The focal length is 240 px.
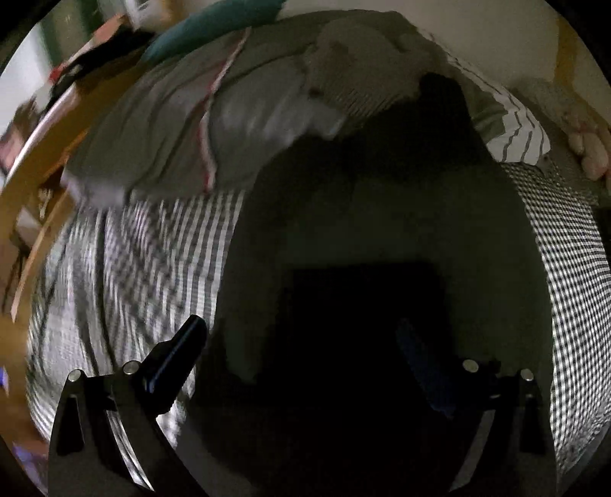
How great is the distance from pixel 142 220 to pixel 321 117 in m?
0.283

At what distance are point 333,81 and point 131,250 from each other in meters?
0.342

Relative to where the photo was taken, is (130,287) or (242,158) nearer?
(130,287)

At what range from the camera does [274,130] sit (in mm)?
268

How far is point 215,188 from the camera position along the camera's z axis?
0.306 metres

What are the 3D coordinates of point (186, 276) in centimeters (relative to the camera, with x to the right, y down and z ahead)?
(-12.6, 2.1, 23.2)

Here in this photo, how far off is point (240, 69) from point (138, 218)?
0.277 metres

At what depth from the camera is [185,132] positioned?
10.87 inches

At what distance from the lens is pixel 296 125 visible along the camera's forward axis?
0.263 meters

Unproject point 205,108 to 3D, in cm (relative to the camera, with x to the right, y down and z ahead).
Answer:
(-14.1, -21.2, 27.0)

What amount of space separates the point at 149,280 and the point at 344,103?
313 millimetres

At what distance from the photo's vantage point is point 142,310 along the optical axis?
0.684 ft

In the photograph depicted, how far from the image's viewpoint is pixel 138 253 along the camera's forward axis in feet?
0.825

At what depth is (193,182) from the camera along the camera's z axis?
30.1 cm

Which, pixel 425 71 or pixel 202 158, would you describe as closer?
pixel 425 71

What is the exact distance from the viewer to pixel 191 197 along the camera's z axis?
1.000 feet

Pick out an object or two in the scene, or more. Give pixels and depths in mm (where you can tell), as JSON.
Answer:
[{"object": "teal cushion", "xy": [214, 26]}, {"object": "large dark garment", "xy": [381, 215]}, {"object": "striped pillow", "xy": [511, 127]}, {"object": "black-and-white checked bed cover", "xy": [146, 260], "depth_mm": 246}]
